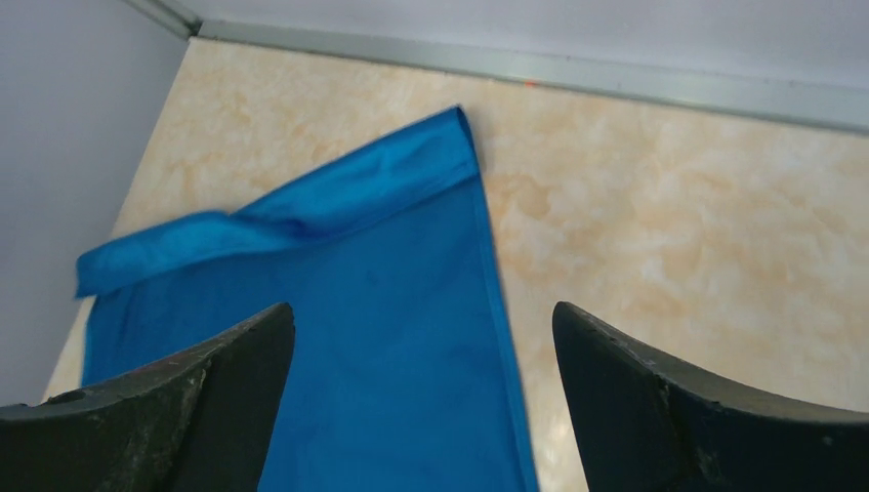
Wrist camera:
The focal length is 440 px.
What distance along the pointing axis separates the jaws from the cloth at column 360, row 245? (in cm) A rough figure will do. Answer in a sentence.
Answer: Along the gripper's pointing direction, the cloth at column 360, row 245 lies ahead of the fingertips by 15 cm.
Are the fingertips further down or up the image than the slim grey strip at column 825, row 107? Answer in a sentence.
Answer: The fingertips are further down in the image.
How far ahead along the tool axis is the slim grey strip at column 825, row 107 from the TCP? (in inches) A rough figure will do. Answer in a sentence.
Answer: Moving straight along its axis, the tool tip reaches the level of the slim grey strip at column 825, row 107 after 5 in.
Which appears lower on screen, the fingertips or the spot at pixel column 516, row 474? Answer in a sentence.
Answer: The spot at pixel column 516, row 474 is lower in the picture.
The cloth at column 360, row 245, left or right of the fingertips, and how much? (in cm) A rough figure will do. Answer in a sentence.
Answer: Compared with the fingertips, the cloth at column 360, row 245 sits off to the side by 6 cm left.
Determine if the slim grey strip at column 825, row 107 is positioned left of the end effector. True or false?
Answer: False.
